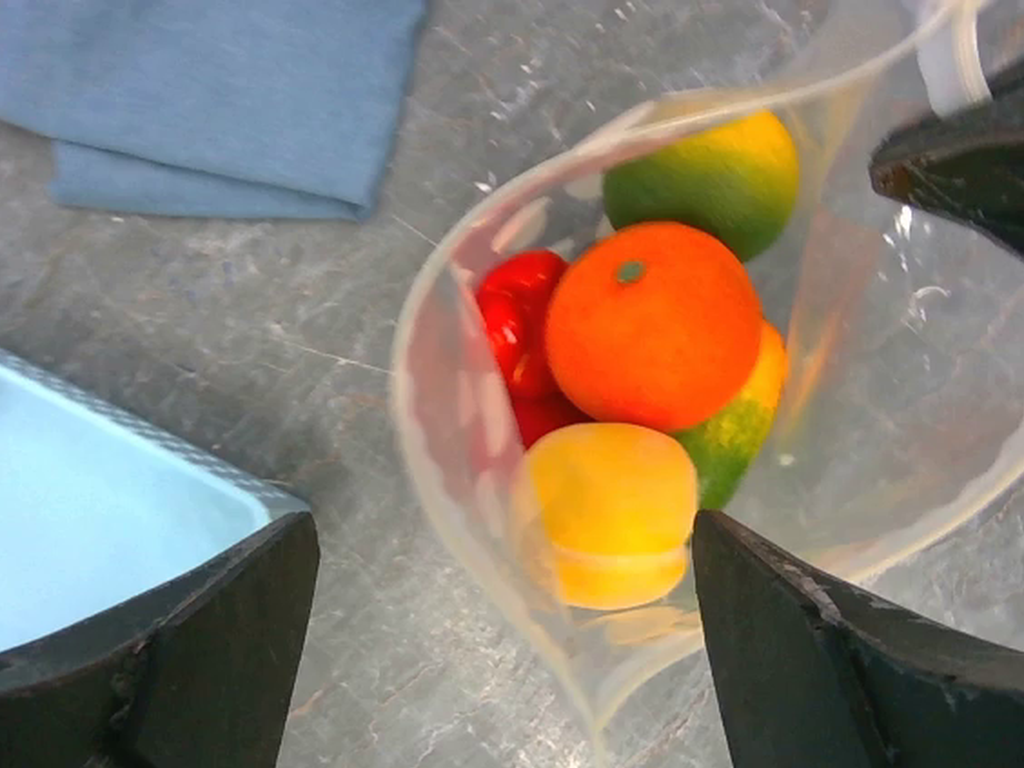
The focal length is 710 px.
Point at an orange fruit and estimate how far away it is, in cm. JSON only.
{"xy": [656, 313], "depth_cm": 22.6}
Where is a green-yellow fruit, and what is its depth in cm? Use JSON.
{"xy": [725, 180], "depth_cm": 25.3}
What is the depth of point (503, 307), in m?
0.289
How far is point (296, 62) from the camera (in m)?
0.401
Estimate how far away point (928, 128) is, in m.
0.158
